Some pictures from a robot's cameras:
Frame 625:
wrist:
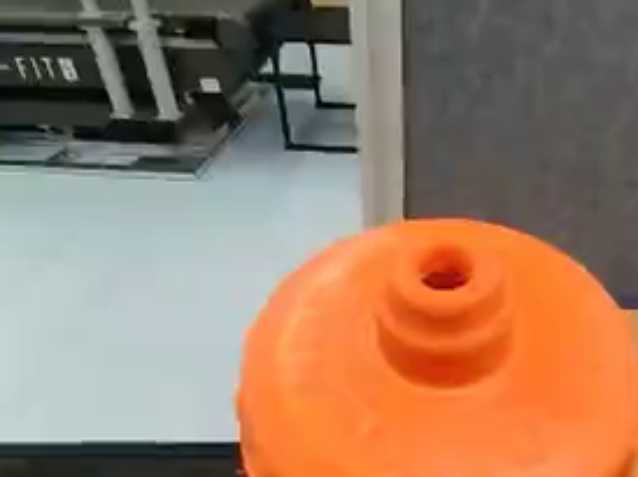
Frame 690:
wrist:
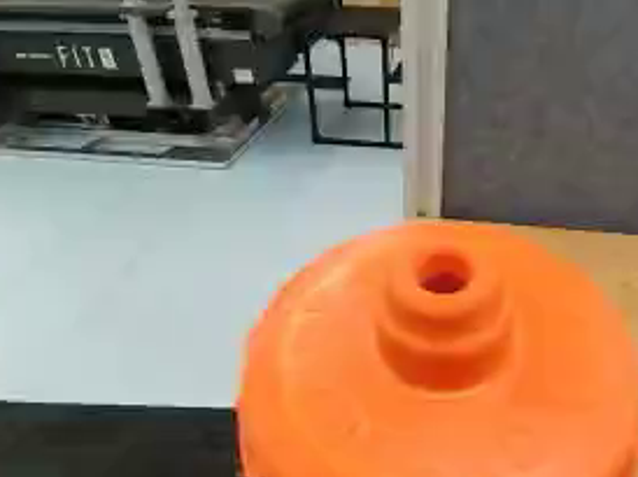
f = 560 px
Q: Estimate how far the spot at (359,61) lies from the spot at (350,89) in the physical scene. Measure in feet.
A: 2.3
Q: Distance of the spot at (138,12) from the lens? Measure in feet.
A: 8.8
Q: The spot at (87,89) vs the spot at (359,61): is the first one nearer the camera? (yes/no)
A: yes
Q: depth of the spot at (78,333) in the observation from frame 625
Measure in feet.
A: 6.3
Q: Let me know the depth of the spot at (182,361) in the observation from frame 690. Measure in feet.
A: 5.4
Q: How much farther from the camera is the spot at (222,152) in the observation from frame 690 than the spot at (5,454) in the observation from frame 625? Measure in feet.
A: 5.2
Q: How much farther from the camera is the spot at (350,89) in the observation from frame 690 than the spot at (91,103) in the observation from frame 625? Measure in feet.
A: 3.4
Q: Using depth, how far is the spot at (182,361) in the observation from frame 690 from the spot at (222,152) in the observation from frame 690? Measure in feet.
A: 5.3
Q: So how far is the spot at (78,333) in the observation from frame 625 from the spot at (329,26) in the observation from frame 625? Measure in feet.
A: 6.2
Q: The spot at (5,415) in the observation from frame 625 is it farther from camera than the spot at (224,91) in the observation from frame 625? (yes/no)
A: no
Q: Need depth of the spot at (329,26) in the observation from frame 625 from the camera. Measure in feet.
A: 9.8
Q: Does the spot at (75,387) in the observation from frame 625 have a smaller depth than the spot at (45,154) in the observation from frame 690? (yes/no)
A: yes
